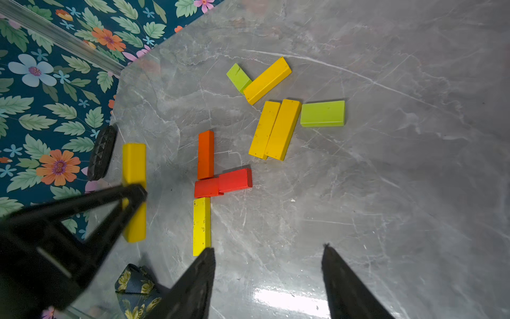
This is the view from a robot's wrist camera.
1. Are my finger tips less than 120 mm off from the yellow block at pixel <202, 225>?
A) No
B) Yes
A)
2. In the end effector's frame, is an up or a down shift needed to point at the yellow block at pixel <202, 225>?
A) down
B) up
A)
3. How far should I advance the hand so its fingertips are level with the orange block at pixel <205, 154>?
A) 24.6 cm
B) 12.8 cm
A)
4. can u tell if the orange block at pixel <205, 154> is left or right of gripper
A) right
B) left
B)
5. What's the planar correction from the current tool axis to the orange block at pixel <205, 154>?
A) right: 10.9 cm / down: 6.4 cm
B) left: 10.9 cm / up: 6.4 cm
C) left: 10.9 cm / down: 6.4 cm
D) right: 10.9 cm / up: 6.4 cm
C)
